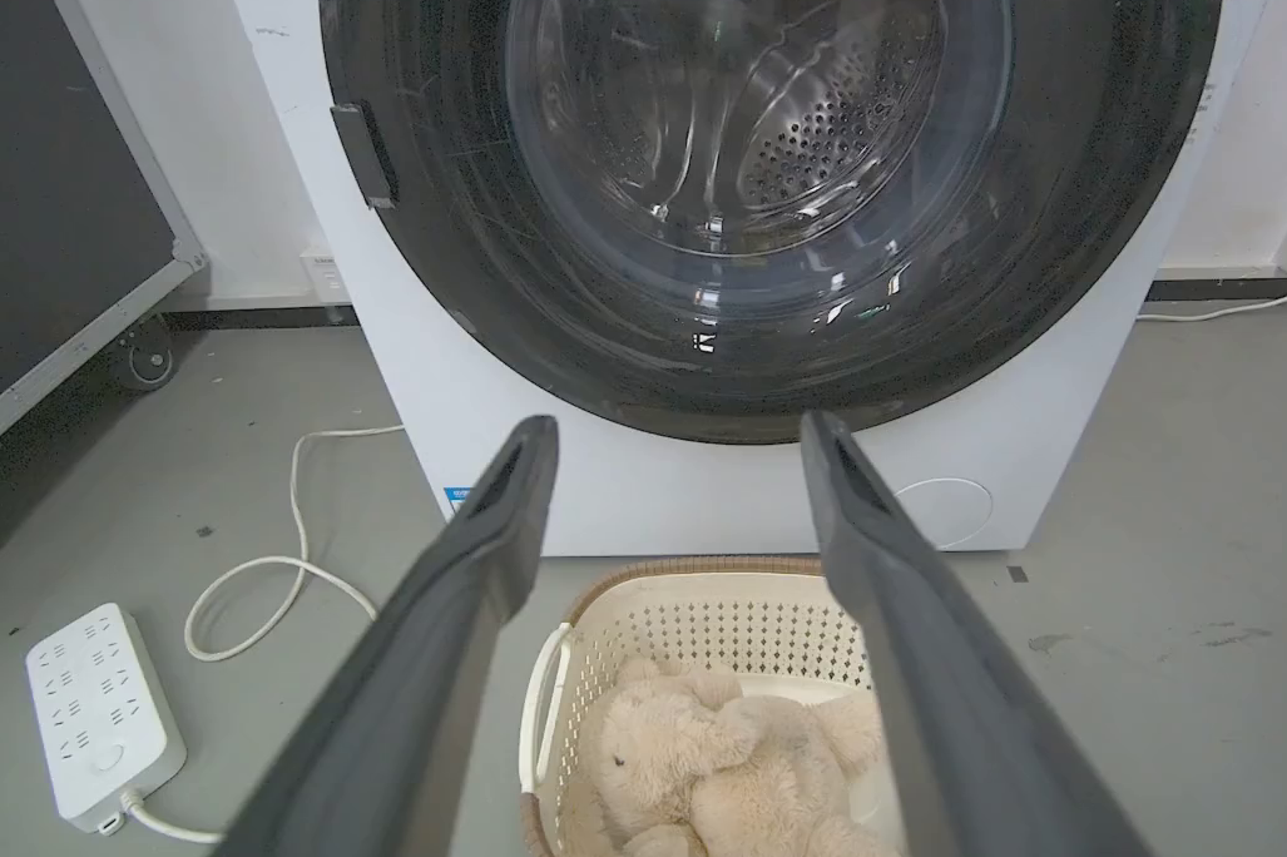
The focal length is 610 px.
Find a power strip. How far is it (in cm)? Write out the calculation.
Location: (113, 742)
Edges: (42, 745), (163, 697)
Span in the image = sqrt((163 - 42)^2 + (745 - 697)^2) = 130 px
True span: about 11.4 cm
Distance from the camera = focal length * true span / span in the image = 610 * 11.4 / 130 = 53.5 cm
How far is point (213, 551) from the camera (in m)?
0.733
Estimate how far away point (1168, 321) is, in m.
1.006
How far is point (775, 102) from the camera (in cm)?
41.2
